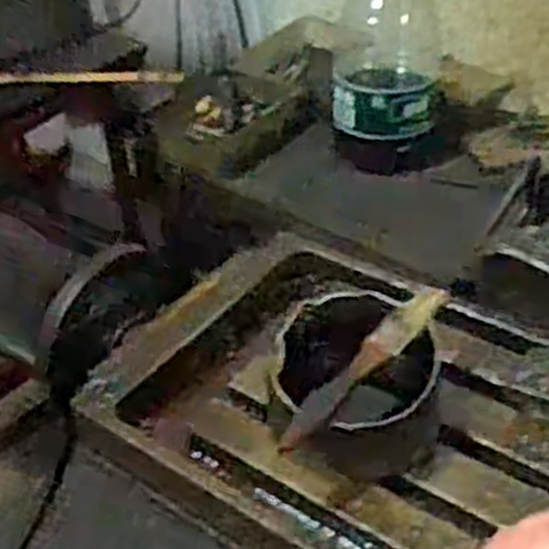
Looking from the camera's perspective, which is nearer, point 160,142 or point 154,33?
point 160,142

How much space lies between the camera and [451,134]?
5.493 feet

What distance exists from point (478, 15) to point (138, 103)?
66.3 cm

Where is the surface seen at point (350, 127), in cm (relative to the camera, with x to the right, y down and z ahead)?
(12.6, -24.6, 154.5)

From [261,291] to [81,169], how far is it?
1.20 metres

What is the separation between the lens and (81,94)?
1701mm

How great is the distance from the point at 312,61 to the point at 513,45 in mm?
384

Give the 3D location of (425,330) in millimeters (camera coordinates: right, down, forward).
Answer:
(91, 34, 559)

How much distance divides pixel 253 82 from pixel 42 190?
47.7cm

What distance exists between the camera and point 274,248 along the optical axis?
72.5 cm

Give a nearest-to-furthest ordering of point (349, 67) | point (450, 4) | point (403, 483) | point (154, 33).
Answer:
point (403, 483) < point (349, 67) < point (450, 4) < point (154, 33)

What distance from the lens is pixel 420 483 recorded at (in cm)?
54.3

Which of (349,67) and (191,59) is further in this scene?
(191,59)

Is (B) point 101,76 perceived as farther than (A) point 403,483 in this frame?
Yes

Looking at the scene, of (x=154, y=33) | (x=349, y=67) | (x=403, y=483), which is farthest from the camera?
(x=154, y=33)

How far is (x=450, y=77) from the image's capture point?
5.388ft

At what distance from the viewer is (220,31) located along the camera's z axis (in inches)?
87.23

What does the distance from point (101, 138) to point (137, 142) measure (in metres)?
0.12

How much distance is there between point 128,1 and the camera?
2.13 m

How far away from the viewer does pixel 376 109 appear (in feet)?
5.02

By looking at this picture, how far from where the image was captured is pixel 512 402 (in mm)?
580

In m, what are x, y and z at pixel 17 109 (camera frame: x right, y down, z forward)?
(-0.472, -0.303, 1.666)

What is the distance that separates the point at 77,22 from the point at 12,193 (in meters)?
0.34
